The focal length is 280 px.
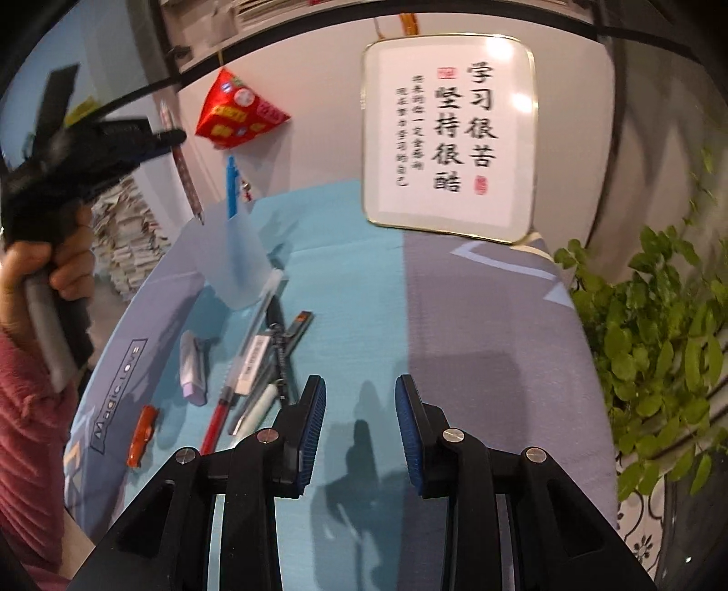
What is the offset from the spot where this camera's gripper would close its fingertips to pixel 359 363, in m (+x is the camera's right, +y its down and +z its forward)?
(-0.003, 0.004, 0.081)

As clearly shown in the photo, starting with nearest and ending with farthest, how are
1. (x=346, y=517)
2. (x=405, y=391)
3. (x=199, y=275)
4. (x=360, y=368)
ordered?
1. (x=405, y=391)
2. (x=346, y=517)
3. (x=360, y=368)
4. (x=199, y=275)

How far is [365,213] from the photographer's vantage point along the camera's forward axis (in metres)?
0.322

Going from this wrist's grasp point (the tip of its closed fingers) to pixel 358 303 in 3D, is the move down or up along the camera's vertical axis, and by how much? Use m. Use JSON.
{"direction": "up", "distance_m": 0.042}

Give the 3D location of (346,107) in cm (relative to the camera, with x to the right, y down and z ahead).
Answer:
(-3.4, -43.5, 48.5)

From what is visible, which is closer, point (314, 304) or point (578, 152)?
point (314, 304)

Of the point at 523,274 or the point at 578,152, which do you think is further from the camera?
the point at 578,152

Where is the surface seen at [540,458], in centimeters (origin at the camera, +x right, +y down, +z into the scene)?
(5.4, 4.4, 6.3)

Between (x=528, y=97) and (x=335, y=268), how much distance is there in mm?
280

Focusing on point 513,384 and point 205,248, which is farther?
point 205,248

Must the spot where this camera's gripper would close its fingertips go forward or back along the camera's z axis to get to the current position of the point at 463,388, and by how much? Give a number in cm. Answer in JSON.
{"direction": "forward", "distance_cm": 5.1}

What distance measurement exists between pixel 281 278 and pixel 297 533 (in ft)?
0.798

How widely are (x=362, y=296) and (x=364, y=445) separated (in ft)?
0.436

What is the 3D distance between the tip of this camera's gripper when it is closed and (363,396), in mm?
67

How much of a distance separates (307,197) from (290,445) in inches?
16.45

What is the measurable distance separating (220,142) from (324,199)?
30.5cm

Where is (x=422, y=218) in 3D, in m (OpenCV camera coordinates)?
(0.067, -0.101, 0.294)

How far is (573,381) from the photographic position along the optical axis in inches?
6.28

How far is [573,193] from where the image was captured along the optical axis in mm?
527

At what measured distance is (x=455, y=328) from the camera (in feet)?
0.700

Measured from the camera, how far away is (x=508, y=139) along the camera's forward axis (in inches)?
8.42

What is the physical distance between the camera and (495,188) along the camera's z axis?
0.244m

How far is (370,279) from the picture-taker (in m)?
0.267

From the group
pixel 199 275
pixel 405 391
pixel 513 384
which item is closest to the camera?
pixel 405 391

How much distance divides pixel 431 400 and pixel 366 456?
5.7 centimetres

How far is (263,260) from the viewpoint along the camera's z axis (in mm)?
268

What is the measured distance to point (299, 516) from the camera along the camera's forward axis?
0.458 feet
